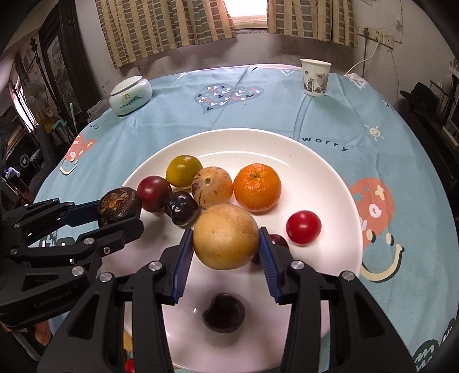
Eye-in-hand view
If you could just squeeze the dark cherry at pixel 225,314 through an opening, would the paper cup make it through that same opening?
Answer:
no
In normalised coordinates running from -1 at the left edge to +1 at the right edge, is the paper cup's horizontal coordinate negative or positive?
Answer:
positive
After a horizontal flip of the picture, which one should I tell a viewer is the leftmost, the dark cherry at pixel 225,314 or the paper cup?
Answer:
the paper cup
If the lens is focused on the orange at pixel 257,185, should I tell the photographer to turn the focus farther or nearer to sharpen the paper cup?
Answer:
farther
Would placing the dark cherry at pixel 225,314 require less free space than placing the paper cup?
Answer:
yes
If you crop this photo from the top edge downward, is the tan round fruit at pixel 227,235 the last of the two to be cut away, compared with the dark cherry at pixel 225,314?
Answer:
no
